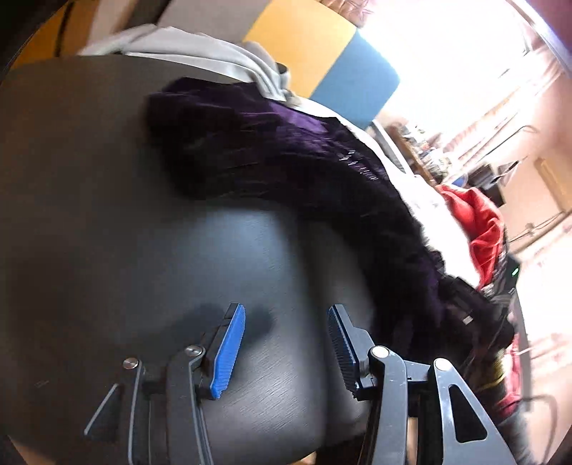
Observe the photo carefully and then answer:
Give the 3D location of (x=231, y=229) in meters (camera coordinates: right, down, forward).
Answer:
(-0.038, -0.013, 0.152)

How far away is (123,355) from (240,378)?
0.066 meters

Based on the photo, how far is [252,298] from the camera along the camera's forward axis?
0.440ft

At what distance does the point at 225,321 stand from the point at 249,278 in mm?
51

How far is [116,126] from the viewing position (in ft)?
0.460

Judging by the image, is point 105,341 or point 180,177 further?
point 180,177

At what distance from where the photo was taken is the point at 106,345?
7.8 centimetres

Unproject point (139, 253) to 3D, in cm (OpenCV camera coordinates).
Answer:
(-8.7, 0.3, 11.1)

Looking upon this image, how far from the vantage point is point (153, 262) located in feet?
0.373

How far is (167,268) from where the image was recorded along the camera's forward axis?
0.116 m

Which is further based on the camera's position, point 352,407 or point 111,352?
point 352,407

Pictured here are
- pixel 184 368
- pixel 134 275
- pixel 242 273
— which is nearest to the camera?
pixel 184 368

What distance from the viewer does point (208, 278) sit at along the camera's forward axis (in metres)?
0.127

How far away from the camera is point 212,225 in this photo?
0.481ft

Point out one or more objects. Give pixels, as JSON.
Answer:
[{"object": "dark table", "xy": [89, 179]}]

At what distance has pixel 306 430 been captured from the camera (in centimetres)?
10.1

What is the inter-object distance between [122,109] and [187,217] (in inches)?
6.54
